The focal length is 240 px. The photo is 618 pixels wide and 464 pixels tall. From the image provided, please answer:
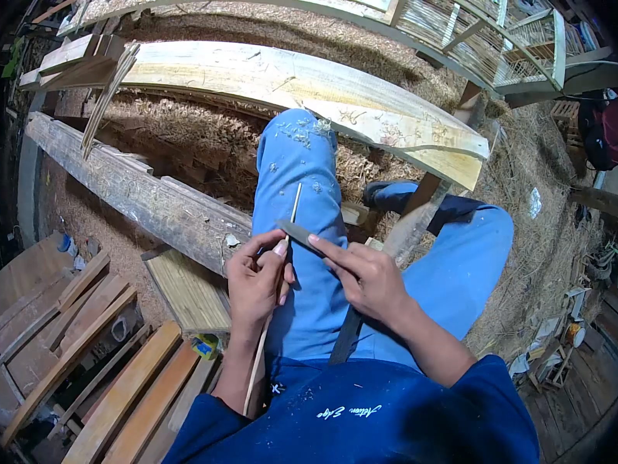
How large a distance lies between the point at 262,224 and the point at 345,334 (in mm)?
205

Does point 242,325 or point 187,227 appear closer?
point 242,325

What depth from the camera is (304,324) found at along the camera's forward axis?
0.325 m

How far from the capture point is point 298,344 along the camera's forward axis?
33.6cm

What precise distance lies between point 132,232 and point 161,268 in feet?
1.949

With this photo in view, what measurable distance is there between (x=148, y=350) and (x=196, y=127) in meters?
1.173

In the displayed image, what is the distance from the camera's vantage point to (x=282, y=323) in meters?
0.330

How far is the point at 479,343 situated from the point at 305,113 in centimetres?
165.9

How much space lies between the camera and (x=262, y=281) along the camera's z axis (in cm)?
27.6

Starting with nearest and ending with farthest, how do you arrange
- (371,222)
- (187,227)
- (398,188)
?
(187,227) < (398,188) < (371,222)

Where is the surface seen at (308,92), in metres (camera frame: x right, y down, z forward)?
(0.002, -0.246, 0.366)

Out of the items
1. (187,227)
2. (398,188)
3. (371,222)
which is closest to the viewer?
(187,227)

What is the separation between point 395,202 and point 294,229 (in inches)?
21.20

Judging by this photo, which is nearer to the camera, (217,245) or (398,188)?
(217,245)

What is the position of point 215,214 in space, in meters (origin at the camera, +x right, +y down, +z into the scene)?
(-0.196, -0.038, 0.474)

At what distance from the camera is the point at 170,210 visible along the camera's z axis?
48.0 centimetres

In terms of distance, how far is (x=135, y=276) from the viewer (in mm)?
1181

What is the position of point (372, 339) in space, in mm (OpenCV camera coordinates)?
(107, 178, 356)

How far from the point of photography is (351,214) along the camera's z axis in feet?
2.854

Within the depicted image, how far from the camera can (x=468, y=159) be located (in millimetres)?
358

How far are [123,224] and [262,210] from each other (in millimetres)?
1353

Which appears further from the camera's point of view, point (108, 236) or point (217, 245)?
point (108, 236)

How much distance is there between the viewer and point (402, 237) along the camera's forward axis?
0.525 meters
